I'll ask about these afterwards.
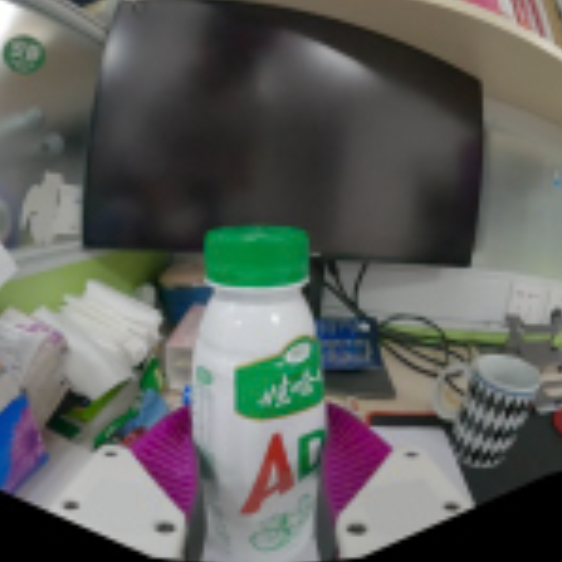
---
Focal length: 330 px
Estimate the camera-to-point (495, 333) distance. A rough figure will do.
Roughly 525 millimeters
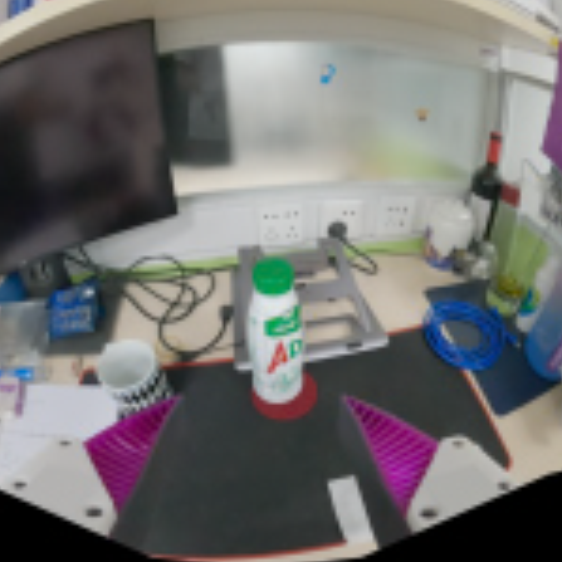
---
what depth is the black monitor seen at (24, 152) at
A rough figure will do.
Roughly 319 millimeters
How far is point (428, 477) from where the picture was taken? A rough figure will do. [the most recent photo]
Roughly 74 millimeters
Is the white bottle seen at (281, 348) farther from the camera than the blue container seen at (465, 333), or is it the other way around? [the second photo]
The blue container
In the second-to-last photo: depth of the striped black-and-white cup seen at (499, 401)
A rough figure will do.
Roughly 222 millimeters
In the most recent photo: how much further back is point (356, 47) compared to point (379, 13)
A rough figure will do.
Roughly 81 millimeters
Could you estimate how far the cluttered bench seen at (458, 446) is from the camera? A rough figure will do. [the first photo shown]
Roughly 258 millimeters
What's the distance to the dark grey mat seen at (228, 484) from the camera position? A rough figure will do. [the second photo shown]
Roughly 316 millimeters
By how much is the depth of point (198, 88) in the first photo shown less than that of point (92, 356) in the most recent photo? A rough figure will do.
147 millimeters
